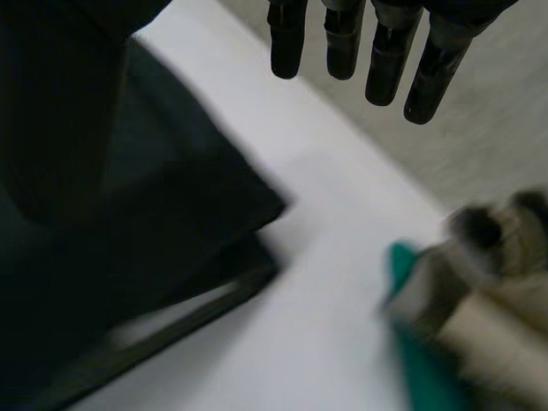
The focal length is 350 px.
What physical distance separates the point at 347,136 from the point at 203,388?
47.9 cm

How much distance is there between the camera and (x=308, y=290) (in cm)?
26.3

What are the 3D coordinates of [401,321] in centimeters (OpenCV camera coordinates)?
(9.9, 9.0, 27.0)

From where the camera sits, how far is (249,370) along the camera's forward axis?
192mm

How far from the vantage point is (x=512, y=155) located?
1.847 feet

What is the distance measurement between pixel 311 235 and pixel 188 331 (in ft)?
0.520

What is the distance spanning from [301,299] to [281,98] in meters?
0.329

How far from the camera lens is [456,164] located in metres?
0.603

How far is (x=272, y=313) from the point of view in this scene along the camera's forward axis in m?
0.229

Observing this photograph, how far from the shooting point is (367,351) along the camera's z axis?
0.848 feet

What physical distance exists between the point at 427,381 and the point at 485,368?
0.199ft

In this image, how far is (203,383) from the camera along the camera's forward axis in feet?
0.565

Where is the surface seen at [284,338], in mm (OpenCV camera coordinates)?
(6, 84, 221)

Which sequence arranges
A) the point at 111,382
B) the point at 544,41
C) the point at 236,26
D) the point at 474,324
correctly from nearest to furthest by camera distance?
the point at 111,382 → the point at 474,324 → the point at 544,41 → the point at 236,26

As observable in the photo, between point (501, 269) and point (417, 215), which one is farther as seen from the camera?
point (417, 215)

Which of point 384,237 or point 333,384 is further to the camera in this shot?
point 384,237

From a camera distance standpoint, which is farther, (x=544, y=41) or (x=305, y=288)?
(x=544, y=41)

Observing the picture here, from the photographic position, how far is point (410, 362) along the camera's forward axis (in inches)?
10.31

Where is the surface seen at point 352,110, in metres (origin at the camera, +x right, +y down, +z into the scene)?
(0.144, -0.175, 0.641)

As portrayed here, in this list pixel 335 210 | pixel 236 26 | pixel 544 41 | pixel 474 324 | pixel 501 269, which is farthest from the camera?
pixel 236 26

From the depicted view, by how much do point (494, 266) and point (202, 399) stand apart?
0.231 m

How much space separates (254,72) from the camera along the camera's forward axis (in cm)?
50.3

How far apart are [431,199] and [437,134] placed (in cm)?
11.8
